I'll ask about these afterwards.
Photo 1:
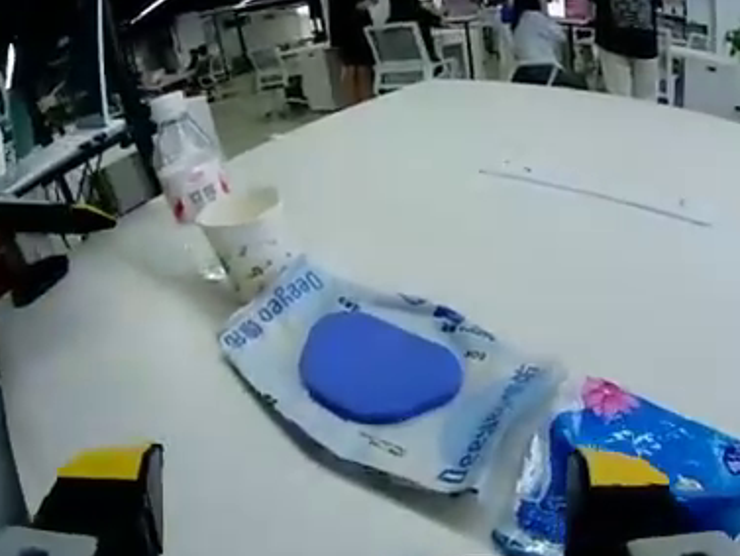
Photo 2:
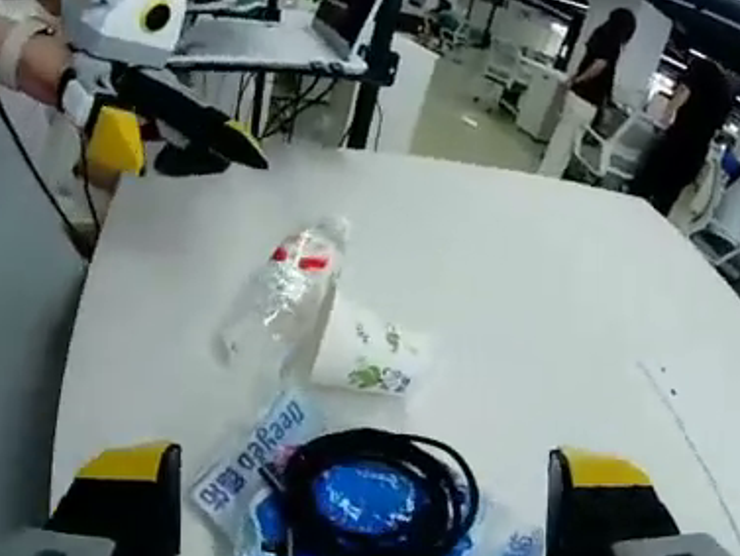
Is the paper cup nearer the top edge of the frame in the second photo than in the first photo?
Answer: no
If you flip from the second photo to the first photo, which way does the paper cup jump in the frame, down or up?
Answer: up
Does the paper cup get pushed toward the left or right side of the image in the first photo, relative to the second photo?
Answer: left
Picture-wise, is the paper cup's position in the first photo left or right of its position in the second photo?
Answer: left
